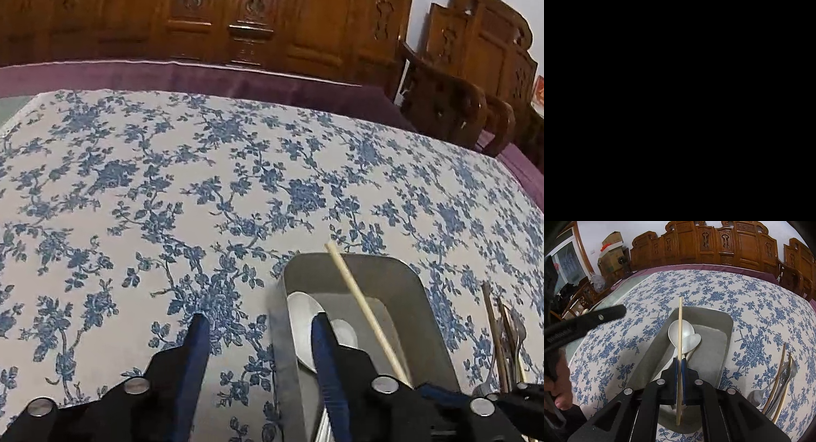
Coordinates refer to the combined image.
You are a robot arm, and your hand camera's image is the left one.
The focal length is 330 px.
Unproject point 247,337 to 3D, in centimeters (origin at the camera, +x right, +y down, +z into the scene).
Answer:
(-1.9, 9.1, 24.8)

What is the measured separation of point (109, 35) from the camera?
0.975m

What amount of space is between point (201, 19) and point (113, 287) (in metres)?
1.087

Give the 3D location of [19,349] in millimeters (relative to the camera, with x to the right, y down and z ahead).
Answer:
(-195, 97, 188)

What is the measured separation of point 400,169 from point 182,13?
3.166ft

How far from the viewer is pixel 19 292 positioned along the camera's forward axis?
0.222m

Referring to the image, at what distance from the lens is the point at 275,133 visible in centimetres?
50.4

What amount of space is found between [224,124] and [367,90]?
85.0cm

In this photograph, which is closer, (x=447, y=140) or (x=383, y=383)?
(x=383, y=383)

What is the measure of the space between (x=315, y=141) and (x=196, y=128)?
0.185 metres

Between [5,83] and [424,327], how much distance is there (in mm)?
1301

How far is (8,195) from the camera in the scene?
0.981 ft

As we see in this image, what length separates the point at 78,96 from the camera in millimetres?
491

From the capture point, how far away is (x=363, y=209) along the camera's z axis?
0.406 metres

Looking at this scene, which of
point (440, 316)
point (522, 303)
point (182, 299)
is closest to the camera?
point (182, 299)

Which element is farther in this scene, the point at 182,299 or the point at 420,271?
the point at 420,271

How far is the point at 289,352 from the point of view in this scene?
0.202 meters

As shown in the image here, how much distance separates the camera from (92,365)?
0.654ft

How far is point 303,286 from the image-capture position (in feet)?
0.888

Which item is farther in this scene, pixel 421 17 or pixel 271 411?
pixel 421 17

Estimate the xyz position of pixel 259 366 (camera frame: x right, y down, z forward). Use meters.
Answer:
(-0.008, 0.108, 0.232)

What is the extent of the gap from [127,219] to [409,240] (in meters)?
0.320

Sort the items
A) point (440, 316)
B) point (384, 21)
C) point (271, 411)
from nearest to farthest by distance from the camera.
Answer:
point (271, 411)
point (440, 316)
point (384, 21)
